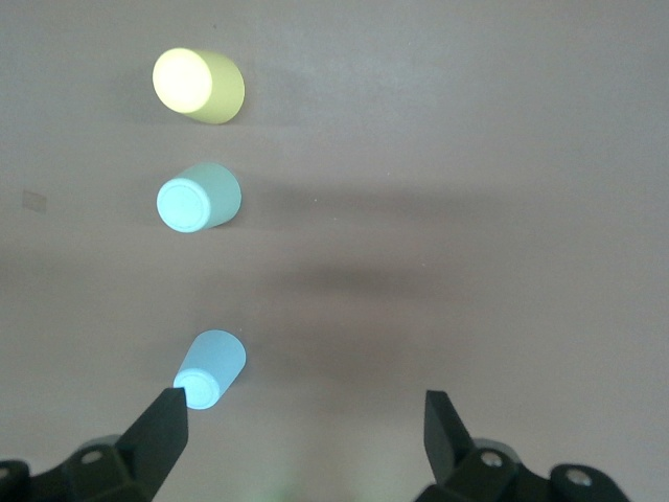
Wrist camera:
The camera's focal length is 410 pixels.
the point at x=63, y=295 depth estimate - 538mm
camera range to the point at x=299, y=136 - 464mm
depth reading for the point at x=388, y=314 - 525mm
